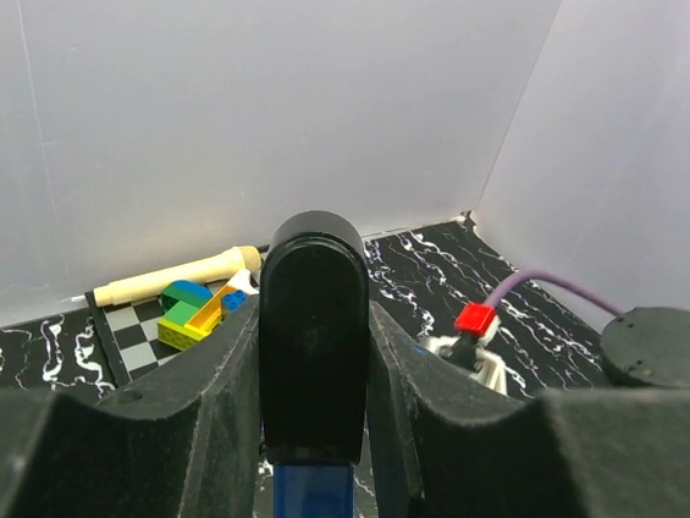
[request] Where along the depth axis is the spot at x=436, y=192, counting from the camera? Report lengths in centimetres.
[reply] 94.7 centimetres
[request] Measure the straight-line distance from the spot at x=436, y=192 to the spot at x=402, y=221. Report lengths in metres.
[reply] 0.088 metres
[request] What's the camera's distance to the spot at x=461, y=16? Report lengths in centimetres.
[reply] 72.5 centimetres
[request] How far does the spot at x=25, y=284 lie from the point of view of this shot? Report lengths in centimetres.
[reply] 60.6 centimetres
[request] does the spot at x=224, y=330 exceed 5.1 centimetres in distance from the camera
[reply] yes
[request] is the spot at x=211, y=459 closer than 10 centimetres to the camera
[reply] yes
